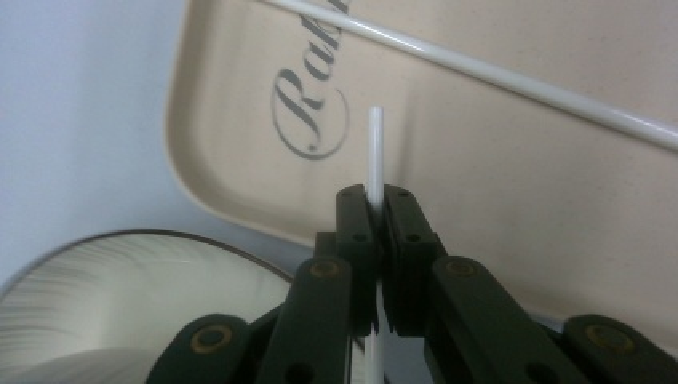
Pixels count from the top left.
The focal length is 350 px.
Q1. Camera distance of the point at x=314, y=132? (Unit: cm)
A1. 13.1cm

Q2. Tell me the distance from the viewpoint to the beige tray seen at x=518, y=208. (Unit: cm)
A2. 12.2cm

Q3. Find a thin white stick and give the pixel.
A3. x=373, y=151

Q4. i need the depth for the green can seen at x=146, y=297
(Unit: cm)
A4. Not in frame

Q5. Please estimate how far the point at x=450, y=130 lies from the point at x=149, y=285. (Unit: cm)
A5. 13.1cm

